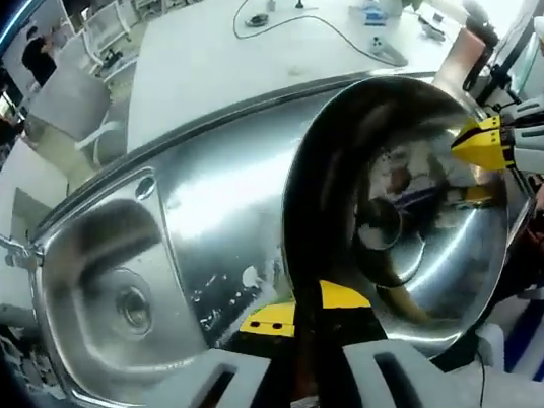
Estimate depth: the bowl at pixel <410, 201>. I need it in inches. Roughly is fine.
7 inches
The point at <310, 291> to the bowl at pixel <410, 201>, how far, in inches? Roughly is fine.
5 inches
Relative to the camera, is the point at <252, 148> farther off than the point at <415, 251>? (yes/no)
Yes
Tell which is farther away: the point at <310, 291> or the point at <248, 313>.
The point at <248, 313>
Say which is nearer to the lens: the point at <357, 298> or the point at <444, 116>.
The point at <357, 298>
